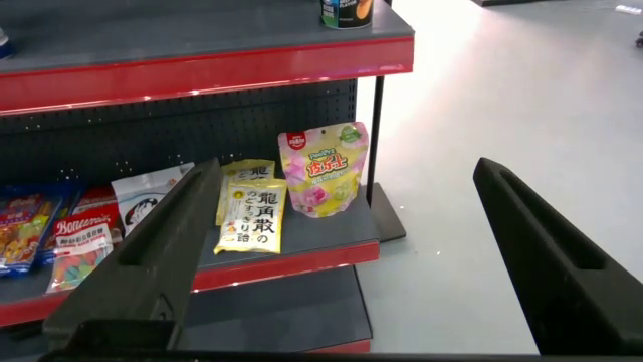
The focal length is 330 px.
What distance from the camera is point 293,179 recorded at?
2.179ft

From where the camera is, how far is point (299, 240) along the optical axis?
27.13 inches

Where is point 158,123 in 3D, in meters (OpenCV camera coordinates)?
(-0.367, -0.134, 0.735)

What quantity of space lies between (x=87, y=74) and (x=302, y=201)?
446 millimetres

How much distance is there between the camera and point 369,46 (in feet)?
1.24

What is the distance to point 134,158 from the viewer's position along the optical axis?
78.9 centimetres

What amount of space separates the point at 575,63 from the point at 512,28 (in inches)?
22.55

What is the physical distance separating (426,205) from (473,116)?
2.520 feet

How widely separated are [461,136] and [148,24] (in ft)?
5.47

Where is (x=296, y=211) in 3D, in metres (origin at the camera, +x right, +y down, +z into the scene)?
(-0.059, 0.064, 0.747)

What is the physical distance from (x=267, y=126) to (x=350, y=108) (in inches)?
8.02

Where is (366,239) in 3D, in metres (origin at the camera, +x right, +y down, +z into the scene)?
(0.089, 0.117, 0.690)

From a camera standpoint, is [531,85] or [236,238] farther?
[531,85]

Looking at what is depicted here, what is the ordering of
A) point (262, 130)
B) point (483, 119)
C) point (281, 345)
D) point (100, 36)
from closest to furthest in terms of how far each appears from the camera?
1. point (100, 36)
2. point (262, 130)
3. point (281, 345)
4. point (483, 119)

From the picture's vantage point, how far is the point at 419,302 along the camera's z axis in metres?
1.16

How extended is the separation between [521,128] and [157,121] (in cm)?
184.7

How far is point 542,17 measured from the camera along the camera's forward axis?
2.76 m

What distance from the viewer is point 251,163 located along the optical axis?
83.5cm

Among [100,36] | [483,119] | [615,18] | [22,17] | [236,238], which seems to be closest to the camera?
[100,36]

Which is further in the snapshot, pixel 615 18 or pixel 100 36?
pixel 615 18

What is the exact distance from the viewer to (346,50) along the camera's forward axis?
1.225ft

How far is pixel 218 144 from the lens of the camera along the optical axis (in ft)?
2.64

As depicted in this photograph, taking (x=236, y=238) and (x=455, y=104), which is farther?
(x=455, y=104)
